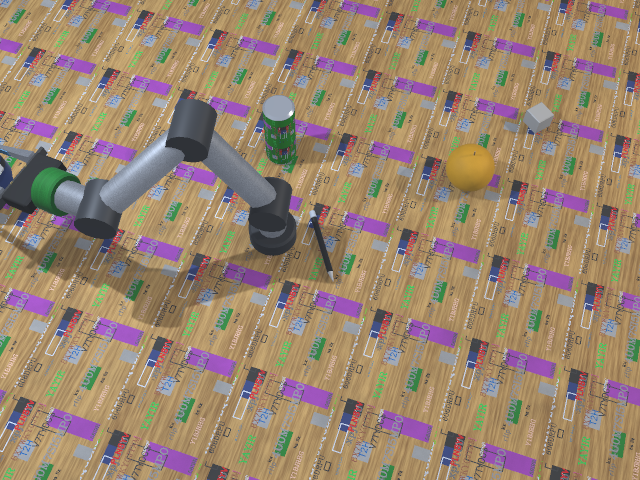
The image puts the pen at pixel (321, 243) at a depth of 1.3m.
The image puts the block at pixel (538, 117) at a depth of 1.4m.
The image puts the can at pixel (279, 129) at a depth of 1.3m.
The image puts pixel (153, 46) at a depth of 1.6m.
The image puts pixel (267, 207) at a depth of 1.2m.
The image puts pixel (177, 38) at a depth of 1.6m.
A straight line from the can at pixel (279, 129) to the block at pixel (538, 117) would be 0.5m long.
